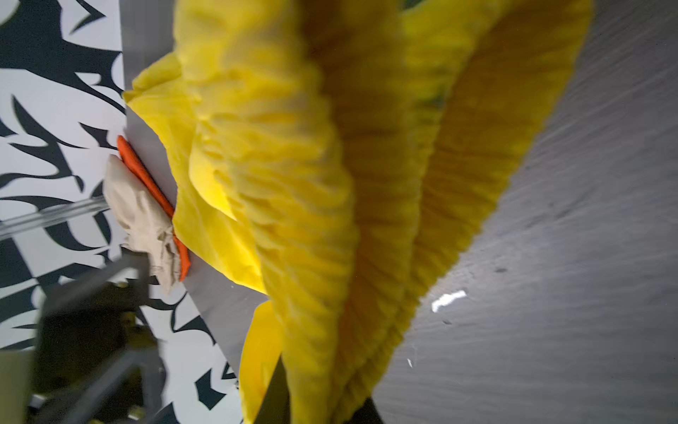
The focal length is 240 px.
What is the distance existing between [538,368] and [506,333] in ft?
0.086

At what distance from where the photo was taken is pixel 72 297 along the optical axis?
0.564 ft

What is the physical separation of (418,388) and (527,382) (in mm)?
103

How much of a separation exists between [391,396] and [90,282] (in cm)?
30.7

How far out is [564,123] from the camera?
112 millimetres

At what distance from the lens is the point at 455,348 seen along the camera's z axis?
19.6cm

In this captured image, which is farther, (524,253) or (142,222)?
(142,222)

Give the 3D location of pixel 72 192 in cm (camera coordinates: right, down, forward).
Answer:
(-75.2, -6.1, 70.7)

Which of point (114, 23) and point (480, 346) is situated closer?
point (480, 346)

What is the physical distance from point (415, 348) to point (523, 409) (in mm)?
81

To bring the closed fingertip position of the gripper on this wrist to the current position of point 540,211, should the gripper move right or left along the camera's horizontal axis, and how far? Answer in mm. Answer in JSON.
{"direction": "right", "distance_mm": 119}

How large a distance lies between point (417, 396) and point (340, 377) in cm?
24.3

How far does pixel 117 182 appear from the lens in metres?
0.578

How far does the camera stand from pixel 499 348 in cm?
17.2

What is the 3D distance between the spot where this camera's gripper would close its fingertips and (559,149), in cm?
14.4

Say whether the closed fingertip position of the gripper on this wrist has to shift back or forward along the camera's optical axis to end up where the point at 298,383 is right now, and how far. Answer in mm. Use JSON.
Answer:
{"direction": "back", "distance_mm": 33}

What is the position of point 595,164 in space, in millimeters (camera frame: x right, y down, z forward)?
(127, -22, 111)

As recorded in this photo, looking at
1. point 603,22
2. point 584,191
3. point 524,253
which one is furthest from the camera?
point 524,253

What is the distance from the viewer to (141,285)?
0.652 feet

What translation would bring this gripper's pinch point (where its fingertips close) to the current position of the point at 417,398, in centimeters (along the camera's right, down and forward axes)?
(9.8, 12.8, 15.2)

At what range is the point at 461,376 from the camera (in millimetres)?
202

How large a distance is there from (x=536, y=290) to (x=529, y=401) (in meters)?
0.089

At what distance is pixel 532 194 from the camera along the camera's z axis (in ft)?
0.425

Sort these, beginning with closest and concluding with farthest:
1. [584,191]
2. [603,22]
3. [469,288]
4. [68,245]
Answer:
1. [603,22]
2. [584,191]
3. [469,288]
4. [68,245]

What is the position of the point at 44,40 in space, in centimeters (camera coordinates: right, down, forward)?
(-46.5, -27.2, 39.4)

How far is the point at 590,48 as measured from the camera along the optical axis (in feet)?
0.329

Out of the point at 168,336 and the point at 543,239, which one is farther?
the point at 168,336
